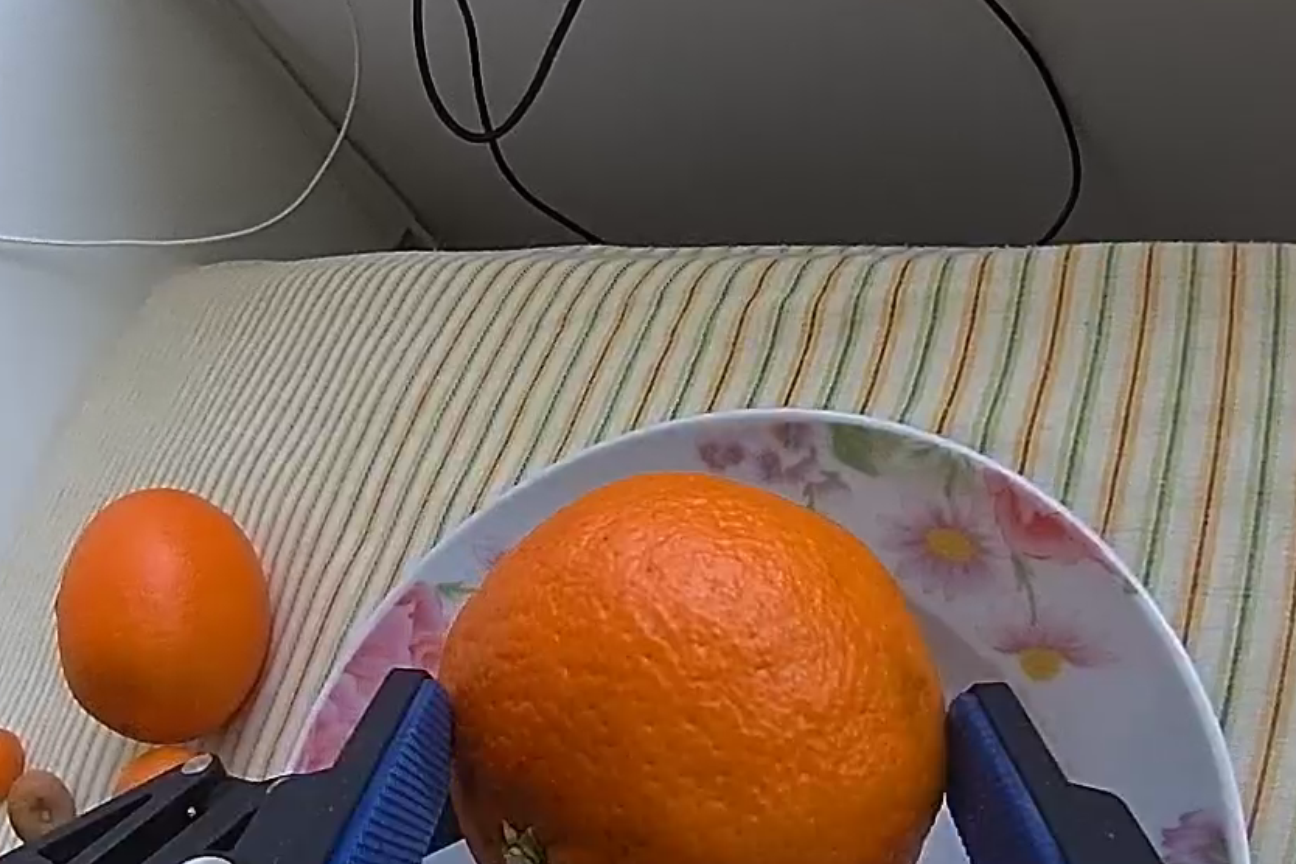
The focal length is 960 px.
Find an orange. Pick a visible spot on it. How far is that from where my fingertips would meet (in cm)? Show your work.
Where the fingertips would meet: at (696, 713), depth ≈ 12.9 cm
Orange: at (695, 692), depth ≈ 9.8 cm
Ahead = object depth - fingertip depth = 9.8 - 12.9 = -3.1 cm
Right of the fingertips ≈ 0.0 cm
Down from the fingertips ≈ -1.1 cm
Straight-line distance = sqrt(ahead^2 + right^2 + down^2) = sqrt((-3.1)^2 + 0.0^2 + (-1.1)^2) = 3.3 cm
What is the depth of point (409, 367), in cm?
28.4
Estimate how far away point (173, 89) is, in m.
0.446
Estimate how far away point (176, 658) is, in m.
0.216
